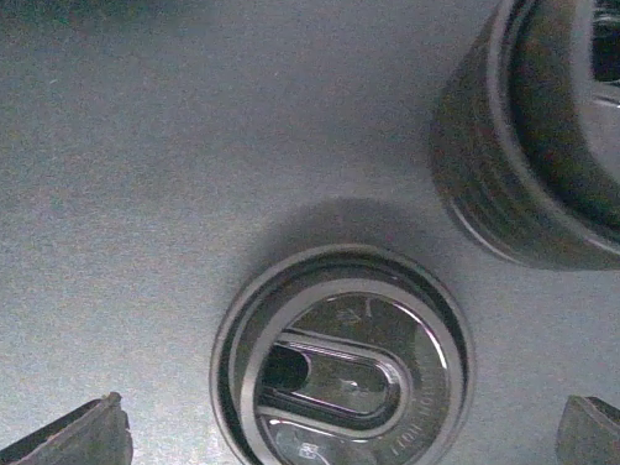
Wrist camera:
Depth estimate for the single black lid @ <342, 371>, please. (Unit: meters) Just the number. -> 0.151
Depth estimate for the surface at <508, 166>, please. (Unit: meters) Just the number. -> 0.115
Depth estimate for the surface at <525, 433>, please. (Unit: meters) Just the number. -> 0.183
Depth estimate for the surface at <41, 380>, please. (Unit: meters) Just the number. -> 0.173
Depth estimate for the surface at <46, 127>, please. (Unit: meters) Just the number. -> 0.170
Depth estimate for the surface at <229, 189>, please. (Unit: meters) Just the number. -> 0.174
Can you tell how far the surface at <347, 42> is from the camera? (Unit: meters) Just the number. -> 0.174
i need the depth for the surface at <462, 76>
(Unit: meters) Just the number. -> 0.143
